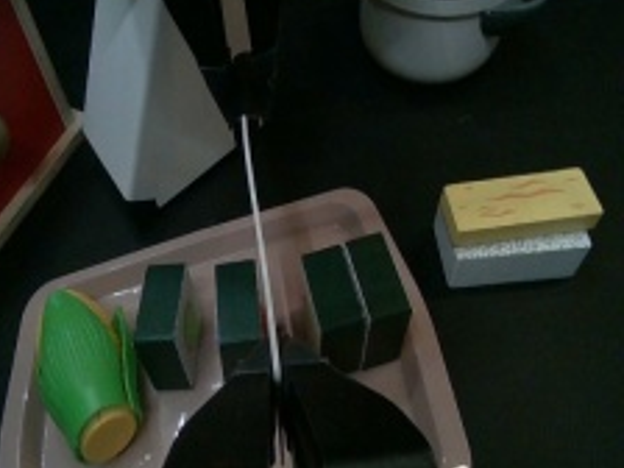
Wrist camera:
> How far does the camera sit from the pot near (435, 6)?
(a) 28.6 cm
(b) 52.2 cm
a
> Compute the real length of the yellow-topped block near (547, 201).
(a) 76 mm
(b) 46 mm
a
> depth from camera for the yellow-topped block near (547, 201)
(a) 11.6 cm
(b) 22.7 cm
b
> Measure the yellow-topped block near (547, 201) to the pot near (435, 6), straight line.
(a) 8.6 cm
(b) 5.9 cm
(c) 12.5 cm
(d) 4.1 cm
c
